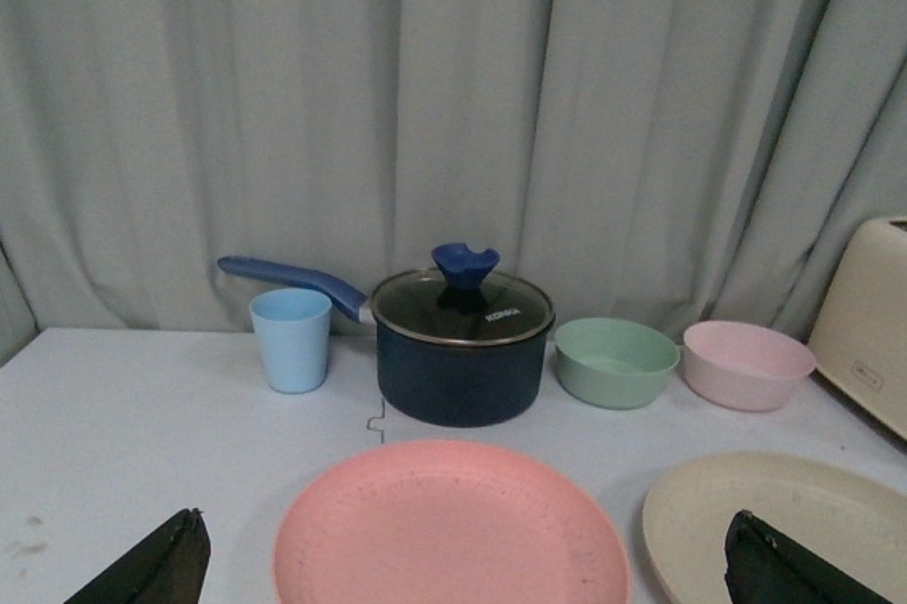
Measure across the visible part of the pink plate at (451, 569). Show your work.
Actual size ≈ 21.9 cm
Edge pixels: (275, 578), (628, 578)
Apparent size = 628 - 275 = 353 px
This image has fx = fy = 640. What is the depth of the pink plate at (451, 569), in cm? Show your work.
Depth = focal length × actual size / apparent size = 640 × 21.9 / 353 = 39.7 cm
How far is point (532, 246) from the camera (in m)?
0.64
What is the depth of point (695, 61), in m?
0.54
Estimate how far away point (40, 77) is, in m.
0.56
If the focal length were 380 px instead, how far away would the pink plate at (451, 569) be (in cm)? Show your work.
Depth = focal length × actual size / apparent size = 380 × 21.9 / 353 = 23.6 cm
